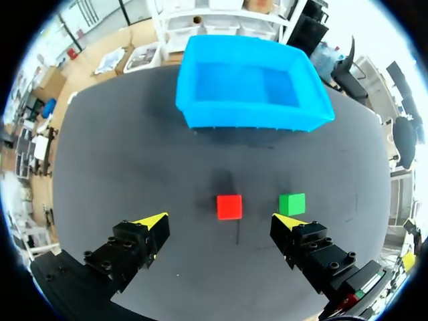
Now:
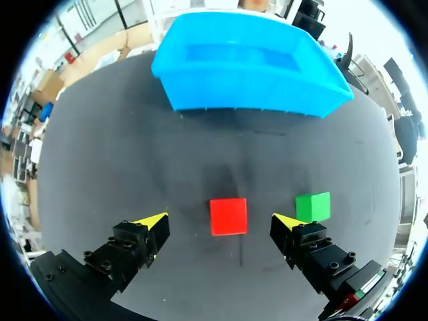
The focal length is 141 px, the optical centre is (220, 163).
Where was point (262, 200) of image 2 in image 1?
[253, 197]
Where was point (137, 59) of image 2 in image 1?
[150, 72]
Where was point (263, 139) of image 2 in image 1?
[256, 151]
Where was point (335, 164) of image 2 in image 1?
[316, 171]
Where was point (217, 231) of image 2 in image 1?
[221, 216]
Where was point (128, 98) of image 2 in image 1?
[148, 112]
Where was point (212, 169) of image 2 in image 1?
[218, 174]
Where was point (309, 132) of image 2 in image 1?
[294, 145]
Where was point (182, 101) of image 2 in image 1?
[196, 122]
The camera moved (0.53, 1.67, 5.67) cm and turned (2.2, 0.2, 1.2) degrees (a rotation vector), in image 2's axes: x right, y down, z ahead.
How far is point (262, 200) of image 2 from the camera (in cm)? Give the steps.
In image 1: (253, 197)
Lens distortion: small
With the camera's turn undone = (253, 197) rotated by (-2.2, -0.2, -1.2) degrees = (254, 202)
Disparity in x = 254 - 262 = -8 px, too small to triangulate
Depth by eye ≈ 14.0 cm
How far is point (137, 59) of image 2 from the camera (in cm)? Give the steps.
In image 1: (150, 72)
Lens distortion: too large to triangulate
Depth by eye ≈ 17.8 cm
